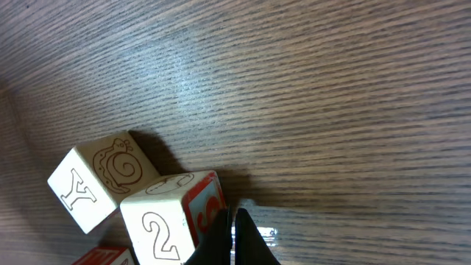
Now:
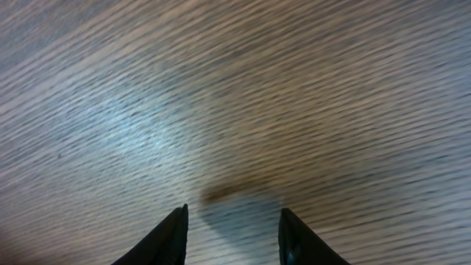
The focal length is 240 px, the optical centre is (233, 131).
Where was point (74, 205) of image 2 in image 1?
[264, 62]
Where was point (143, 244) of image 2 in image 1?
on the gripper
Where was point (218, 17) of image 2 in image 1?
out of view
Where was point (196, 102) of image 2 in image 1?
out of view
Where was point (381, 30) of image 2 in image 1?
out of view
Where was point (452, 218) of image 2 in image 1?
out of view
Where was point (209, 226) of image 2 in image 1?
out of view
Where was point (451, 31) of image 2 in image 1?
out of view
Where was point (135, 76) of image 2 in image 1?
out of view
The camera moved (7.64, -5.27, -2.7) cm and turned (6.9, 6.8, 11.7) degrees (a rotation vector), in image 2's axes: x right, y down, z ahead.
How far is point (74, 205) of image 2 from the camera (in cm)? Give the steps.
In image 1: (264, 62)
Lens distortion: small
Corrected for the turn = (264, 62) rotated by (-6.9, -6.8, -11.7) degrees = (224, 91)
Disparity in x = 224 - 74 = 150 px
Pixels from centre = 224 - 233 = -9 px
Depth = (focal length * move right - pixels from centre * move ahead) / disparity = (240 * 7.64 - (-9) * (-2.7)) / 150 = (1833.6 - 24.3) / 150 = 1809.3 / 150 = 12.1 cm
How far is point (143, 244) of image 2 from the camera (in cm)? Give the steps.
In image 1: it moves with the camera, so can't triangulate
Depth by eye: about 6.4 cm
